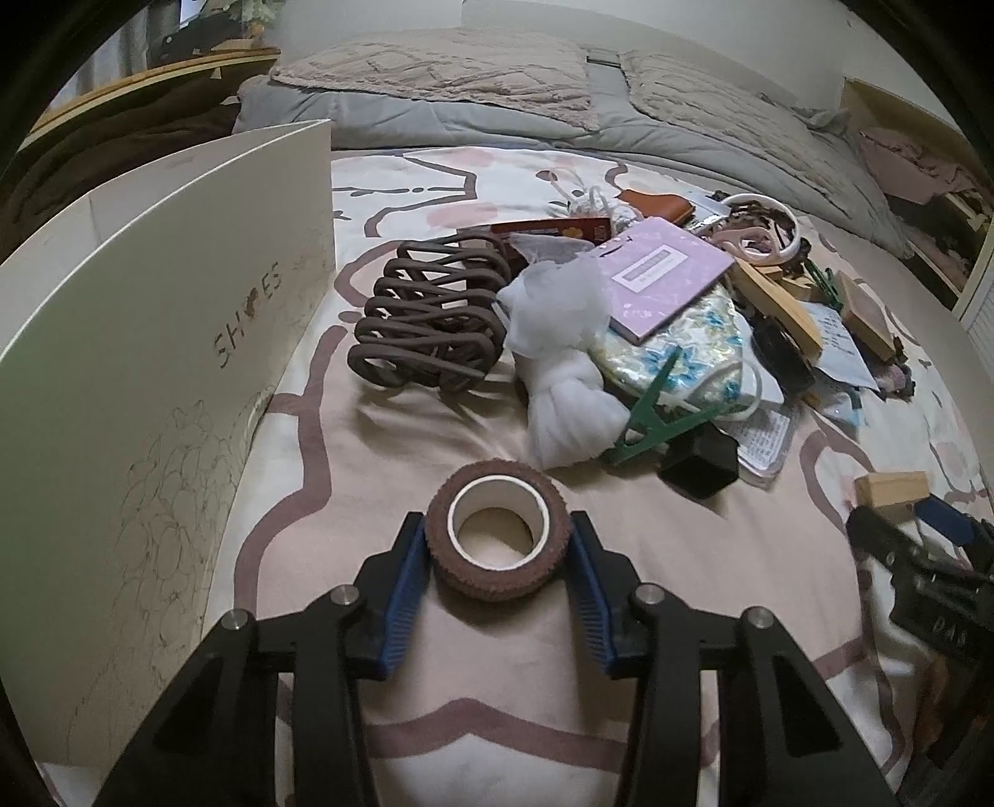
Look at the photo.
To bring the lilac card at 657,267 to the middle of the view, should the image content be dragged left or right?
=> left
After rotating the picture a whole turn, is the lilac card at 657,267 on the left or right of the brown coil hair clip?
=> right
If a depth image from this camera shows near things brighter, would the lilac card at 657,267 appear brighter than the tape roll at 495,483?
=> no
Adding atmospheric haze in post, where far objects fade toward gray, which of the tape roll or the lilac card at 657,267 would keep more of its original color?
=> the tape roll
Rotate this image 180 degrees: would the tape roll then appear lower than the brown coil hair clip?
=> no
